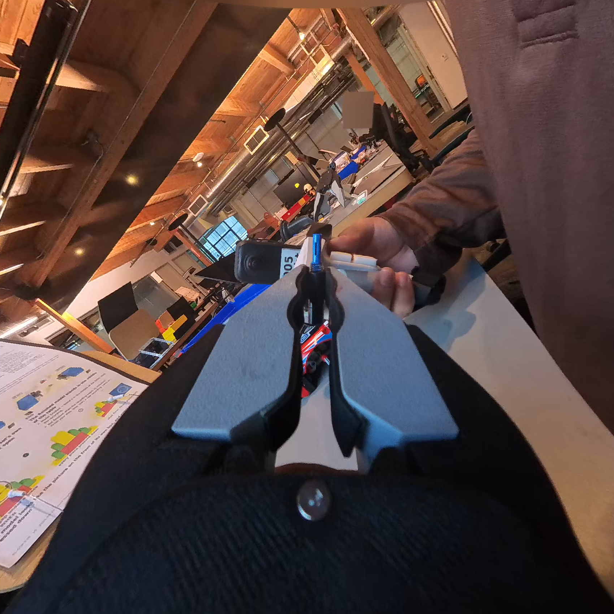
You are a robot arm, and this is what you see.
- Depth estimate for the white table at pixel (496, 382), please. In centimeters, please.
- 19.4 centimeters
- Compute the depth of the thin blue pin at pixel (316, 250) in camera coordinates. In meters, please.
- 0.142 meters
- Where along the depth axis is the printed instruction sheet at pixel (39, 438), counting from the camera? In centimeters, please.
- 46.7 centimeters
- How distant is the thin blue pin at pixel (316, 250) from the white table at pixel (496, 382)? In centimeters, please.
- 15.6 centimeters
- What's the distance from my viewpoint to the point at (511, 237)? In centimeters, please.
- 18.8 centimeters
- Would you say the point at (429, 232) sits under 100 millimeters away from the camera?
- Nope
